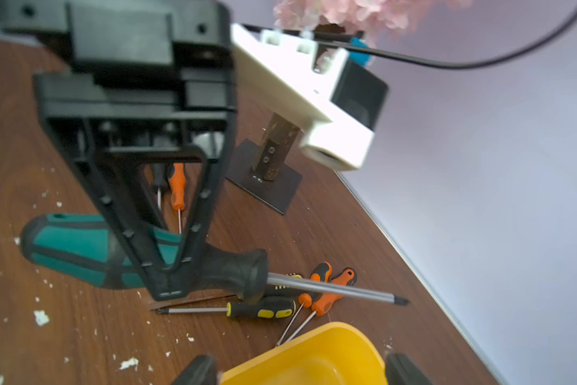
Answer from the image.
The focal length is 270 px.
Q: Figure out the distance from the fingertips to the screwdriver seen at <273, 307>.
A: 25.8 centimeters
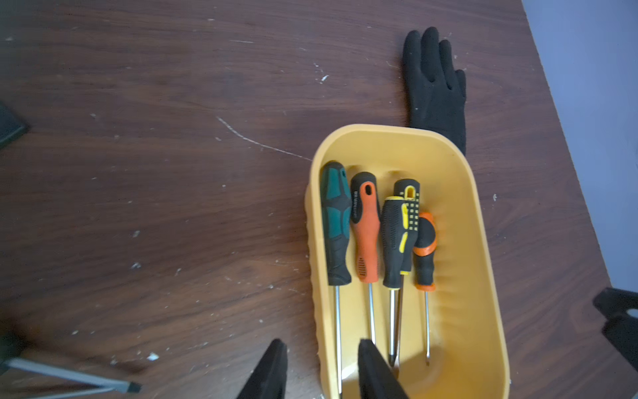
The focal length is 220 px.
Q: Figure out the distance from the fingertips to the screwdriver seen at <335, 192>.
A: 12.9 centimeters
